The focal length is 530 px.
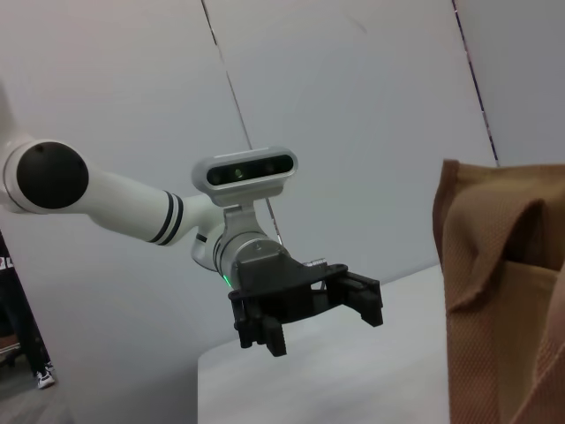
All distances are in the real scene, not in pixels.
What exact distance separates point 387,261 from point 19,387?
11.044ft

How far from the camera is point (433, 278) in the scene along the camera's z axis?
34.15 inches

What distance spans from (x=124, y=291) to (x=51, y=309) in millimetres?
109

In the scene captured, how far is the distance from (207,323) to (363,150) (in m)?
0.394

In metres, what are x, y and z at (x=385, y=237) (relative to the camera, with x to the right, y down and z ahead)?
(0.171, 0.042, 0.944)

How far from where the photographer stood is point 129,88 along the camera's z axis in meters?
0.842

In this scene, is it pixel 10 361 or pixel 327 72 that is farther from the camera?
pixel 10 361

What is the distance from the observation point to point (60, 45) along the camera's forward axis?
32.30 inches

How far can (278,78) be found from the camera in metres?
0.890

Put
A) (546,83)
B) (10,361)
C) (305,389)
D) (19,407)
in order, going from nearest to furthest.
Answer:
(305,389) → (546,83) → (19,407) → (10,361)

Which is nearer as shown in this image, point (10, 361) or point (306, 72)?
point (306, 72)

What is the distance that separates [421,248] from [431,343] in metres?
0.339

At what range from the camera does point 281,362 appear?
720mm

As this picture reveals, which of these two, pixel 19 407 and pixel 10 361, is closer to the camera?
pixel 19 407

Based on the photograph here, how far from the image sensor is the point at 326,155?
3.001ft

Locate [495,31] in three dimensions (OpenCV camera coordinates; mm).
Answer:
(339, -298, 884)

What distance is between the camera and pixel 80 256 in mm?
830

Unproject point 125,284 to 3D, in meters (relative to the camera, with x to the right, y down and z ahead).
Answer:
(-0.256, 0.113, 0.845)

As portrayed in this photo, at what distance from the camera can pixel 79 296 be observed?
2.729 ft

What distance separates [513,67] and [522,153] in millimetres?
150

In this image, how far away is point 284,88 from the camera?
0.893 metres

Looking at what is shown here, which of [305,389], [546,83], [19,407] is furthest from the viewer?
[19,407]

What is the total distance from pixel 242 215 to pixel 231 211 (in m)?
0.011
